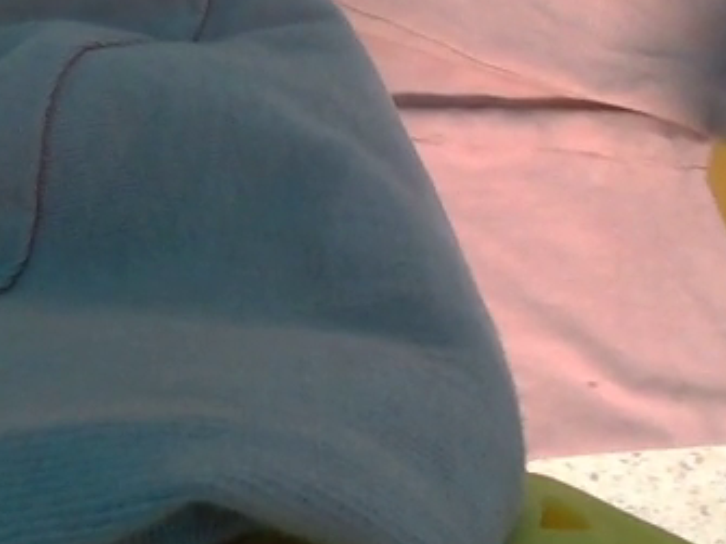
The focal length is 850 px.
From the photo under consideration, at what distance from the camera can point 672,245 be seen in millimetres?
323

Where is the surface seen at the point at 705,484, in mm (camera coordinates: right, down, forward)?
(153, 95, 369)

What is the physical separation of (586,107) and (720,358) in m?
0.132

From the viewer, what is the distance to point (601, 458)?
34.5 cm

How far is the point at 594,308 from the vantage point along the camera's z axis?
31.8 cm

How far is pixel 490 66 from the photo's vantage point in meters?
0.275

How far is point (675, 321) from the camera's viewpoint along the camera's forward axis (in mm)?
334

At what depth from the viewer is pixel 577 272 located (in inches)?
12.25

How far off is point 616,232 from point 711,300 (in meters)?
0.061

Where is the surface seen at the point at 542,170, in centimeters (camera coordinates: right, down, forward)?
(6.4, -3.6, 29.3)

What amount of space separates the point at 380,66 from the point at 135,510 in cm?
21.9

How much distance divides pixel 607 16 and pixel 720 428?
0.187 m

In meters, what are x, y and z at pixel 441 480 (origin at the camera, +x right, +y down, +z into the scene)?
(0.006, 0.017, 0.069)

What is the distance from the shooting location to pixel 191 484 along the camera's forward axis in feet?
0.198

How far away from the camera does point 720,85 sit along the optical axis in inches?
12.05

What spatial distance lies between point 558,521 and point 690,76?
0.262m

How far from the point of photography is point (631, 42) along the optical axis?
11.39 inches
